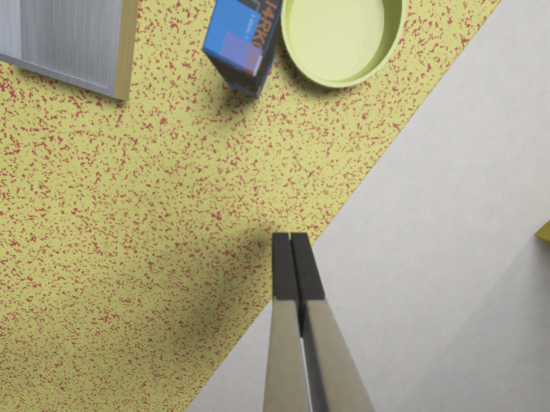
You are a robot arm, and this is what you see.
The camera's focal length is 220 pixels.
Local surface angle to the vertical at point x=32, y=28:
90°
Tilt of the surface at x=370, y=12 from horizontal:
0°
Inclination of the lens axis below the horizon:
71°
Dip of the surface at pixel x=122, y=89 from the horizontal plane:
90°
